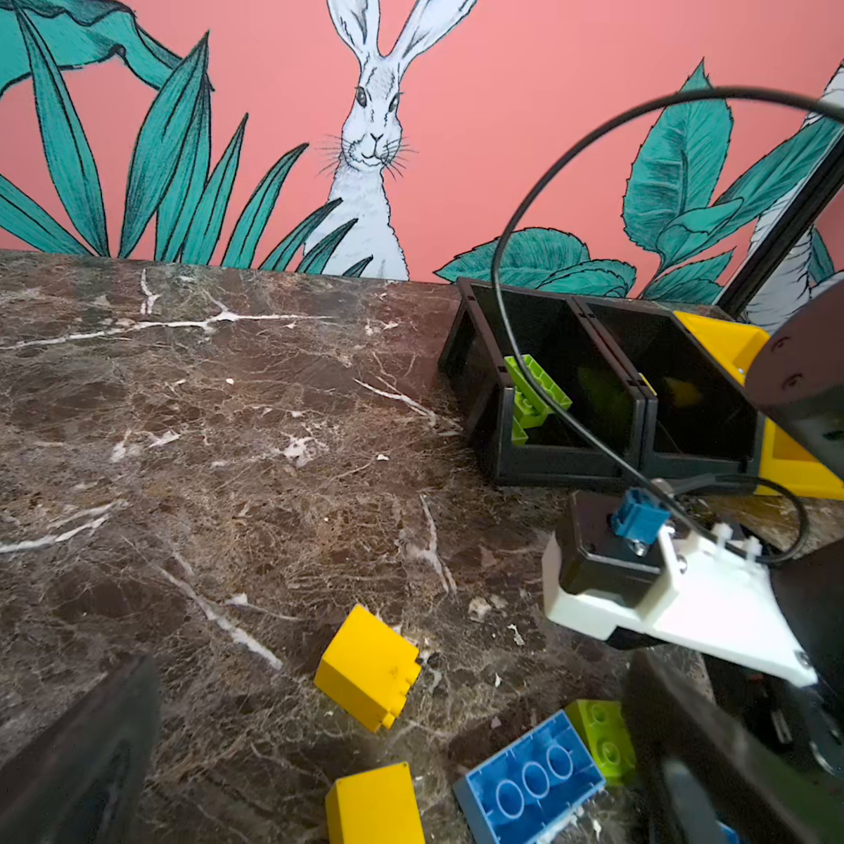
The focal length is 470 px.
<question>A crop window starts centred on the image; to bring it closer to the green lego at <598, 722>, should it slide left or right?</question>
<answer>Right.</answer>
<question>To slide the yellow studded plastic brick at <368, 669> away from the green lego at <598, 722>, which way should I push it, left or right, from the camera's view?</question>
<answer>Left.</answer>
